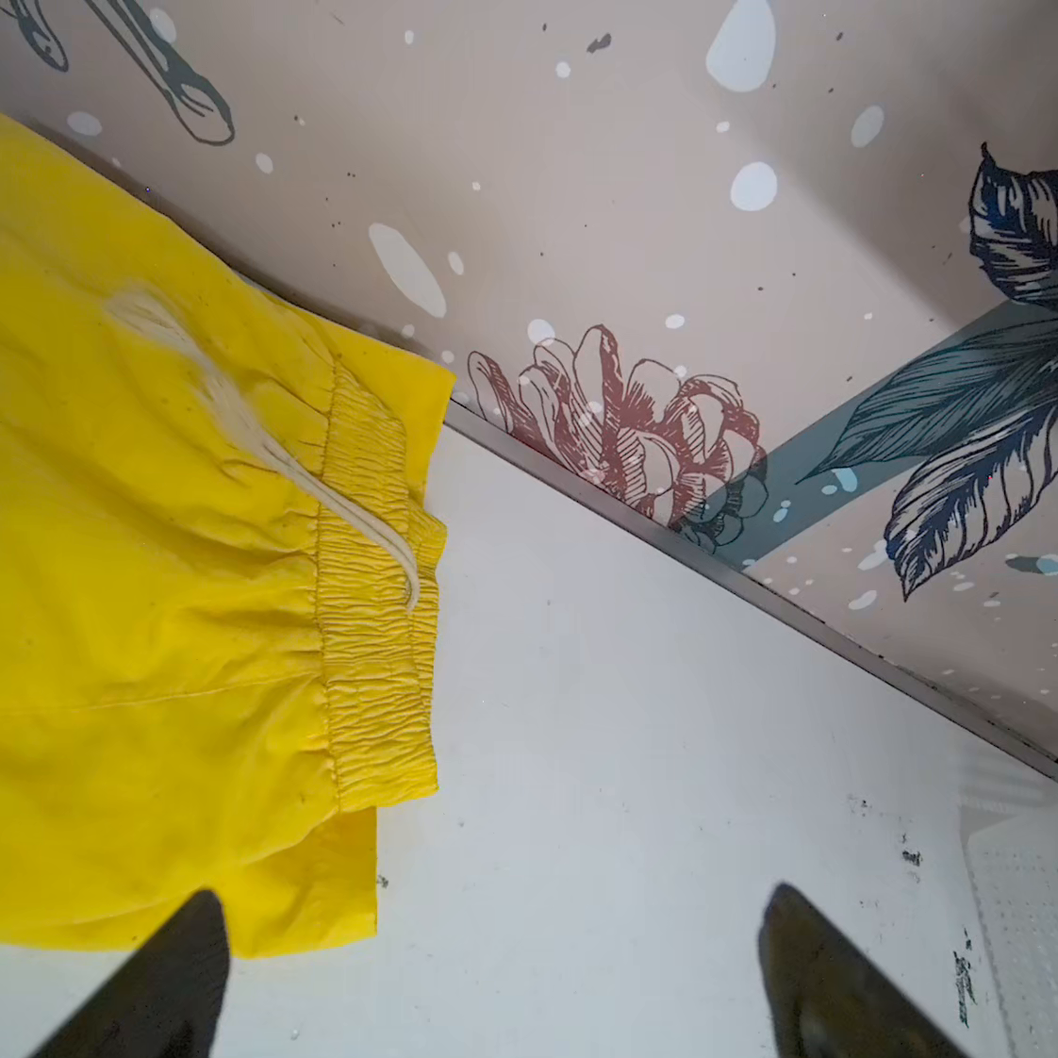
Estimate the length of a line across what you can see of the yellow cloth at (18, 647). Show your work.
Actual size: about 32.5 cm
Endpoints: (16, 942), (22, 128)
Size in the image = sqrt((22 - 16)^2 + (942 - 128)^2) = 814 px
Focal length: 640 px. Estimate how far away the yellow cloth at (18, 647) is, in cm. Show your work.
Depth = focal length * actual size / size in the image = 640 * 32.5 / 814 = 25.6 cm
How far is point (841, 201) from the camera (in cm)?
32.2
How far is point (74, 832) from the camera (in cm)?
23.1
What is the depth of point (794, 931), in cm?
8.5
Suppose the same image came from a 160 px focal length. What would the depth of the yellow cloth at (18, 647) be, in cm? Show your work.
Depth = focal length * actual size / size in the image = 160 * 32.5 / 814 = 6.4 cm
